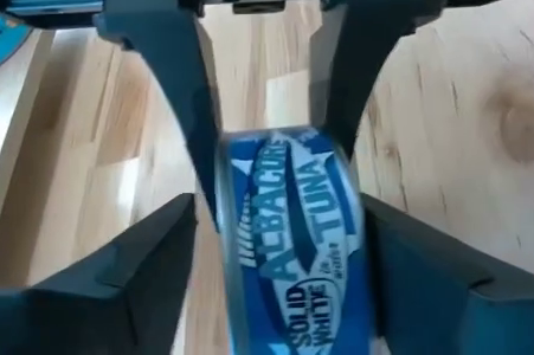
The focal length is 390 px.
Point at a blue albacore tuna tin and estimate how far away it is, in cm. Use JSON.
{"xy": [290, 211], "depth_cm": 8.6}
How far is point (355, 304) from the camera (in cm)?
8.4
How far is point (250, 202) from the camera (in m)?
0.088
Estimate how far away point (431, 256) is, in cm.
6.9
